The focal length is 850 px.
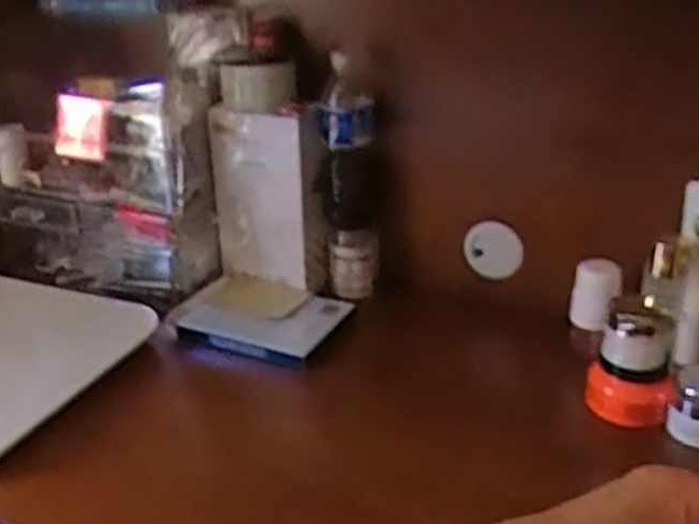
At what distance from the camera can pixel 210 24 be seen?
111.3 cm

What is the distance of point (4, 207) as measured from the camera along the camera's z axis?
3.739 ft

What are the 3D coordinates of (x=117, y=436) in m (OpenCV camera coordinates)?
(-0.288, 0.216, 1.056)

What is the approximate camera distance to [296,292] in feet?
3.594

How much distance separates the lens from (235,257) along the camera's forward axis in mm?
1196

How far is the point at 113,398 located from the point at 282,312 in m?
0.237

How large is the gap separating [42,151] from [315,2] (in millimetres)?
426

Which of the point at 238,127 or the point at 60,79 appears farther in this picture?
the point at 60,79

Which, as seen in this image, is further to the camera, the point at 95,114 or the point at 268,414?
the point at 95,114

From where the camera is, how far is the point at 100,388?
3.546ft

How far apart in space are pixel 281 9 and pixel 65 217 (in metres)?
0.388

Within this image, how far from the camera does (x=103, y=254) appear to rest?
1.138 metres

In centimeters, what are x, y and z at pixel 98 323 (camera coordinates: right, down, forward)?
(-32.3, 8.0, 109.8)

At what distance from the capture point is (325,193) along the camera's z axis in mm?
1103

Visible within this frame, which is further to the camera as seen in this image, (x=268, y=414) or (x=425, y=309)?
(x=425, y=309)

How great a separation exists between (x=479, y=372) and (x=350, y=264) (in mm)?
227

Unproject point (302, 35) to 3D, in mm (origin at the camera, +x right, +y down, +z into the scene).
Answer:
(-57, -277, 1037)

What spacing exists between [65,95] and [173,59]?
199 millimetres

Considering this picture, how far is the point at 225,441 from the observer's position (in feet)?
3.378

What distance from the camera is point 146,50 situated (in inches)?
43.28

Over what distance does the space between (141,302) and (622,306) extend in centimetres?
60.5
